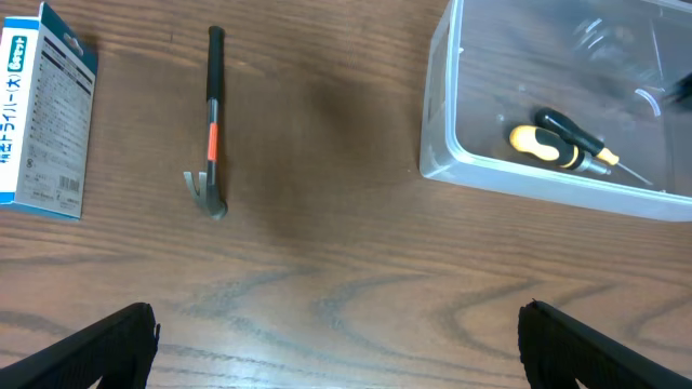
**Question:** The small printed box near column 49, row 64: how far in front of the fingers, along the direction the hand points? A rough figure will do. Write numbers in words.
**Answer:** Eight inches.

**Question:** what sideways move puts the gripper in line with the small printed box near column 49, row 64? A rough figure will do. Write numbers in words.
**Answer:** Left by nine inches.

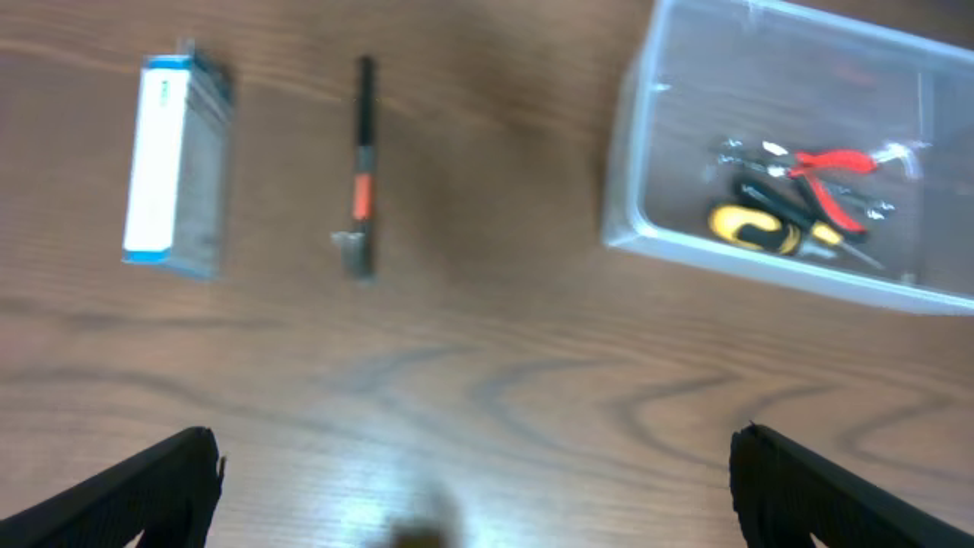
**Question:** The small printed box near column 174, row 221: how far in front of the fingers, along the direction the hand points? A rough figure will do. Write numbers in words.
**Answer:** Nine inches.

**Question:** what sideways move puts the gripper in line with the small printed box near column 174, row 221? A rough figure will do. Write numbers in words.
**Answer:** Left by eight inches.

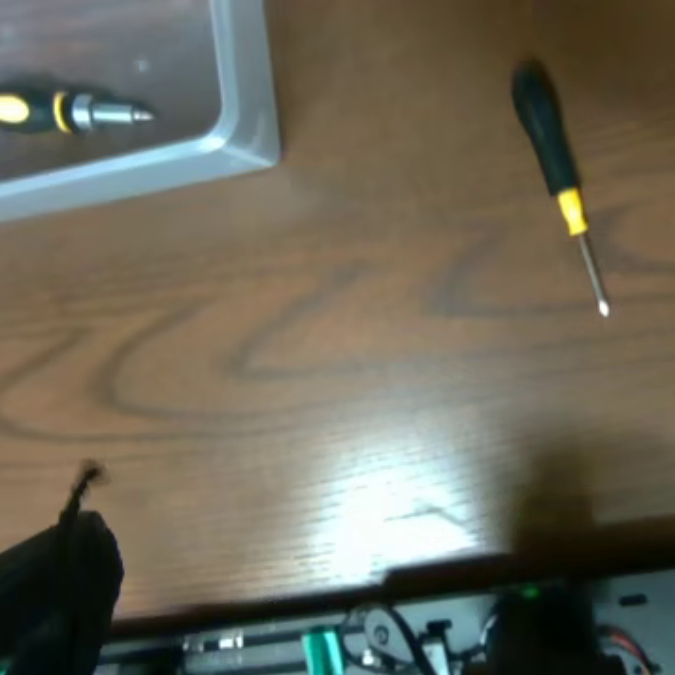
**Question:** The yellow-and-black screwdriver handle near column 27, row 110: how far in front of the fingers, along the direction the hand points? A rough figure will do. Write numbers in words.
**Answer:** Thirteen inches.

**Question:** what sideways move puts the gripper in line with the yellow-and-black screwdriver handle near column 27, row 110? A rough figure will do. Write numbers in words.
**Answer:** Left by nine inches.

